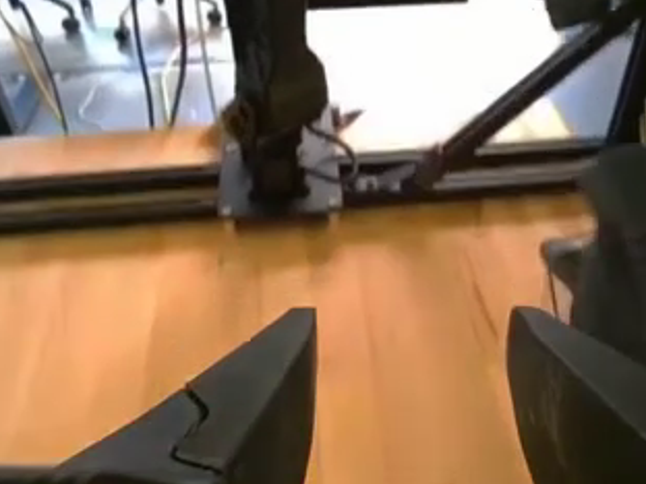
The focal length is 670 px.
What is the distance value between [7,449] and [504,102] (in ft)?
1.738

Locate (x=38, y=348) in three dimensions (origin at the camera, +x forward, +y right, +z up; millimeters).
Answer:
(600, -248, -93)

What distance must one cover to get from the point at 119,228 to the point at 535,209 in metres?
0.441

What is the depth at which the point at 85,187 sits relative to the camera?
2.423 ft

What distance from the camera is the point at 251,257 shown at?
67.3 centimetres

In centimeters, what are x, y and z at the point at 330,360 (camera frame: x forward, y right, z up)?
(57.5, 0.7, -10.1)

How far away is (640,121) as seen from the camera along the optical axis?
25.02 inches

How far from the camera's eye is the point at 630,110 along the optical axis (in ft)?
2.084

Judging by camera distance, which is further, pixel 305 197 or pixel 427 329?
pixel 305 197

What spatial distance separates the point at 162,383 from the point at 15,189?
1.032ft

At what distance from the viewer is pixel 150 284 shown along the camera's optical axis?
65.2 centimetres

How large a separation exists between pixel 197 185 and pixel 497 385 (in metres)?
0.387

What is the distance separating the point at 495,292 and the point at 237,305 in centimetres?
24.1

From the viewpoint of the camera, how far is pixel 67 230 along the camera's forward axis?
28.13 inches

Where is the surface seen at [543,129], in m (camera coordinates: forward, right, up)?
(0.788, 0.265, 0.135)

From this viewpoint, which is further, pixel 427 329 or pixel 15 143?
pixel 15 143

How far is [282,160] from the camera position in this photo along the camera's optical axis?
669 millimetres

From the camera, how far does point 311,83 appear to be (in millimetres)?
603

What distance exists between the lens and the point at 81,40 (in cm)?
297.2

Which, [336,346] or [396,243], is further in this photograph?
[396,243]

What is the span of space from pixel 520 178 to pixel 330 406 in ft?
1.115

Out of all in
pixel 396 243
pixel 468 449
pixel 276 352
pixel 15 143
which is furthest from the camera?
pixel 15 143

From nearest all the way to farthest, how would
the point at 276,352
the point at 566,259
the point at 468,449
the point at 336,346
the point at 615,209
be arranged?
the point at 276,352 < the point at 615,209 < the point at 566,259 < the point at 468,449 < the point at 336,346
